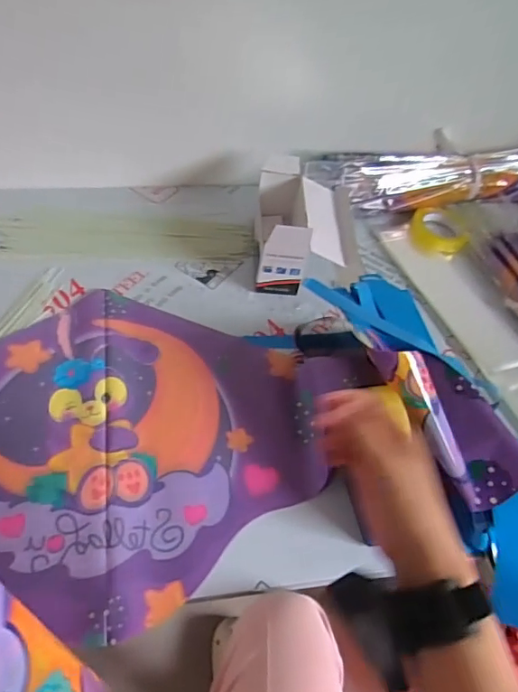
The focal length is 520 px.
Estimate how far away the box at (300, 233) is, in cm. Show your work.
Edges: (294, 156), (293, 295)
Physical size ≈ 24.8 cm
Apparent size = √((294 - 293)² + (295 - 156)²) = 139 px
Depth = focal length · physical size / apparent size = 520 · 24.8 / 139 = 92.8 cm
